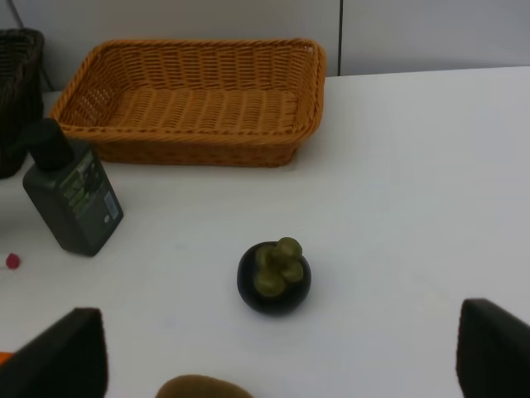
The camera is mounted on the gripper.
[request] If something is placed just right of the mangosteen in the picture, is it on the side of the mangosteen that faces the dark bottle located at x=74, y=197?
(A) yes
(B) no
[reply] B
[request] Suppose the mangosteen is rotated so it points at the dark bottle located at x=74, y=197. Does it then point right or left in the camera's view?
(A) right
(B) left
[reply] B
